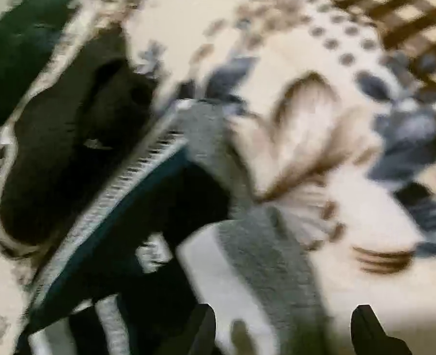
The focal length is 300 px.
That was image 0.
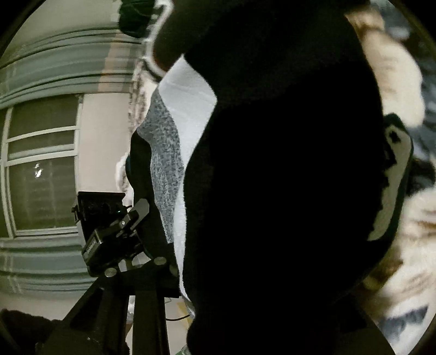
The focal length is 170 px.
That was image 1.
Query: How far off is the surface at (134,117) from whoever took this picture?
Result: 88.4 centimeters.
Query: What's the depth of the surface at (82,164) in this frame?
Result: 126.6 centimeters.
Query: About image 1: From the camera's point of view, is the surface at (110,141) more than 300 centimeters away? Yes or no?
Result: No.
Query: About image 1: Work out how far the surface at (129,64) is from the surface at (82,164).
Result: 118.5 centimeters.
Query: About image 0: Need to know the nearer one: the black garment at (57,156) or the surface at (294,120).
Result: The surface at (294,120).
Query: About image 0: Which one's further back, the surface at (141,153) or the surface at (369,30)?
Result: The surface at (141,153).
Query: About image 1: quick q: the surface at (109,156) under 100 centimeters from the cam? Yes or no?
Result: No.
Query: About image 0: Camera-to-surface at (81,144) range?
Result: 26.9 centimeters.
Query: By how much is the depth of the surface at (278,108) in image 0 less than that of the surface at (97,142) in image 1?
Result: 111.4 centimeters.
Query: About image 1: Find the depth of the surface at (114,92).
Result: 132.9 centimeters.
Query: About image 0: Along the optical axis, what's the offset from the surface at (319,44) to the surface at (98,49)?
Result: 14.3 centimeters.
